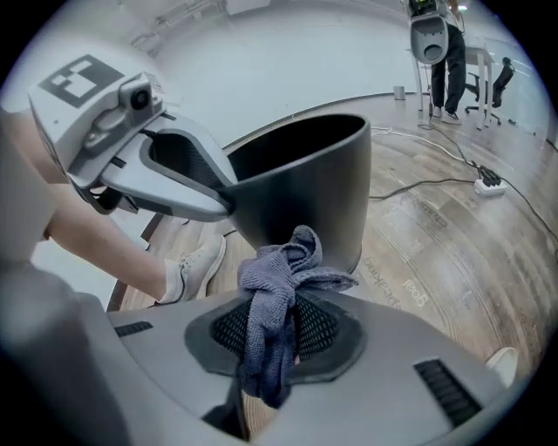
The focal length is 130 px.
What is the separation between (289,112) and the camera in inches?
102.34

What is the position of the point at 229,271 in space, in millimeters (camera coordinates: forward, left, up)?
(369, 146, -151)

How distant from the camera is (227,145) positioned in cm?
284.6

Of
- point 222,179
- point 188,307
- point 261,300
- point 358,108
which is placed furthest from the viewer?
point 358,108

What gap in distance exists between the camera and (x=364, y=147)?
0.266ft

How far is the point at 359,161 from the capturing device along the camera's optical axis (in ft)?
0.277

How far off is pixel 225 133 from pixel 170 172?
11.411 feet

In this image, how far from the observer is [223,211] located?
9.7 centimetres

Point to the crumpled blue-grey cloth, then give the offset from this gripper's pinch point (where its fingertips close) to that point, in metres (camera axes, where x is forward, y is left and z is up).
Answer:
(274, 273), offset (-0.018, -0.004, 0.016)

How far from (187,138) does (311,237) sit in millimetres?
144

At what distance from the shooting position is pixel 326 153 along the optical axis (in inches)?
2.73

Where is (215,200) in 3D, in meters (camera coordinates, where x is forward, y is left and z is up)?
(0.093, 0.047, 0.016)

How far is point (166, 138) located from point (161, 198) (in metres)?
0.064

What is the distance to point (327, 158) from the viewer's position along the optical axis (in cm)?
7.1

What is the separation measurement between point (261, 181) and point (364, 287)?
0.882ft

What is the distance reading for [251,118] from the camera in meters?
2.544

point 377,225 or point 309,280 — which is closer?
point 309,280

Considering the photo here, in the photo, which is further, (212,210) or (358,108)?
(358,108)
